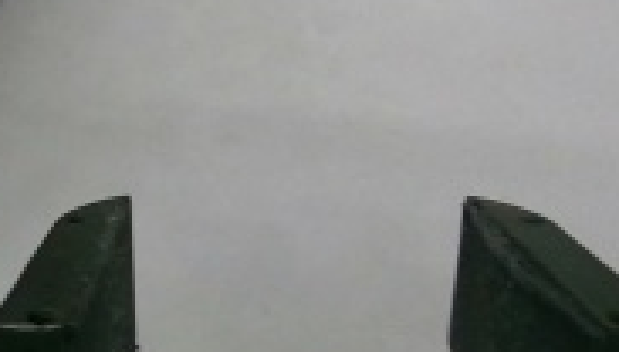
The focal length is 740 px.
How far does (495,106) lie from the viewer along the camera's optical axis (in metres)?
0.184

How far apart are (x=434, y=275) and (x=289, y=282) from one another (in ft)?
0.097

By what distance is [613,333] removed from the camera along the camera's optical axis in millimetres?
68

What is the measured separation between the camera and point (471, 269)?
0.302 ft

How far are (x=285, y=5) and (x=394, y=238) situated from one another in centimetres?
8.0

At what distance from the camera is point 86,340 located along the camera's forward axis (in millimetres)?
71

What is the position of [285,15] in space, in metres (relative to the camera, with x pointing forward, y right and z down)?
(0.201, -0.007, -0.043)

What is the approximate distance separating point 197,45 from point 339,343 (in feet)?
0.298

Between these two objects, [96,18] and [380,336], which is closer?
[380,336]

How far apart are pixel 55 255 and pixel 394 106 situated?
11.5cm

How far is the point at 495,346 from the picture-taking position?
0.285 feet

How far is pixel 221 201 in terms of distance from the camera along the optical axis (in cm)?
16.1

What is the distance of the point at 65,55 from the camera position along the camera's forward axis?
0.188 meters

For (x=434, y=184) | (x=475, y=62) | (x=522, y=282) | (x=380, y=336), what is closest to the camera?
(x=522, y=282)

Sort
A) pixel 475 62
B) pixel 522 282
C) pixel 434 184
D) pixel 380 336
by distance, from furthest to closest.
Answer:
1. pixel 475 62
2. pixel 434 184
3. pixel 380 336
4. pixel 522 282

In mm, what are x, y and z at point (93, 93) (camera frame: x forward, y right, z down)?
(179, -54, -21)

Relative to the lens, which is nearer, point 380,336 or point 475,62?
point 380,336

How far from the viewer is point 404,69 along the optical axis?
0.190 m

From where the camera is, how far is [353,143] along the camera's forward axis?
17.4 centimetres

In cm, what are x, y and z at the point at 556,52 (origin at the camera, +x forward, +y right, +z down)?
(19.7, 6.2, -3.1)

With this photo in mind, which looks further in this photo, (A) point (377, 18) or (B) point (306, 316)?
(A) point (377, 18)

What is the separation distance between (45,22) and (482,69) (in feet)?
0.380

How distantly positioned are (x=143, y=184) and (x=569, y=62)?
4.40 inches
